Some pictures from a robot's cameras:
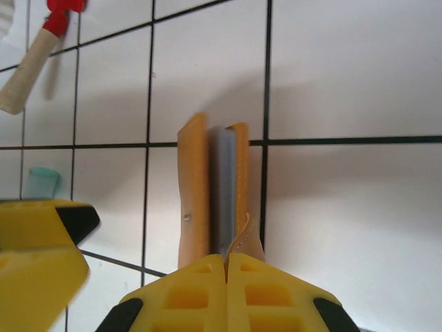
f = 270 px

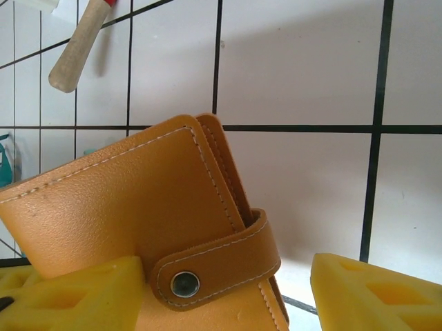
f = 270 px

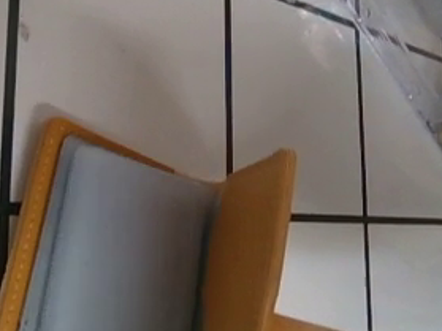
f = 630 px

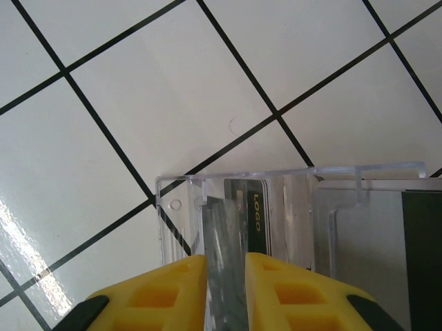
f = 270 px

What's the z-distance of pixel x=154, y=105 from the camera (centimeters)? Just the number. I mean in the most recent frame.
17.8

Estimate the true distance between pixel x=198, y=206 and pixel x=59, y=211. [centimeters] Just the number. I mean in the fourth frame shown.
8.9

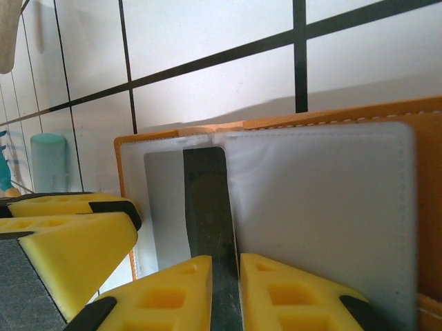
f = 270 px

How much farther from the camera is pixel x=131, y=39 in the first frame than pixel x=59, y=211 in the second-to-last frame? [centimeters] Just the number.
5.9

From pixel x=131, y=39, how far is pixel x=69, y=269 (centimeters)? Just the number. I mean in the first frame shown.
19.6

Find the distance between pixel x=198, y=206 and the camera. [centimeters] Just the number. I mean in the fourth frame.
17.4

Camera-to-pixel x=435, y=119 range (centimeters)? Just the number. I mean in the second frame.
11.6

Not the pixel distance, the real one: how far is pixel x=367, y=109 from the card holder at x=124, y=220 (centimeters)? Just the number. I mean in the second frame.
12.0

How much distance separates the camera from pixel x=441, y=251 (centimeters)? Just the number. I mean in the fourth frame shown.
7.7

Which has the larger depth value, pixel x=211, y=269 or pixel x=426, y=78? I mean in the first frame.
pixel x=426, y=78

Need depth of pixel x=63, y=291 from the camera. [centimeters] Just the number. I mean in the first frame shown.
10.4

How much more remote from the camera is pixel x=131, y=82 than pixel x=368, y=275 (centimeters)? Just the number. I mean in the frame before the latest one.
8.2

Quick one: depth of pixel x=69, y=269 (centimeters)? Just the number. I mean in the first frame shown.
10.8

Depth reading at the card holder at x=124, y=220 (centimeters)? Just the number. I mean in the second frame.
8.2

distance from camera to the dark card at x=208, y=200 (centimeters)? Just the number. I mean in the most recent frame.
9.8

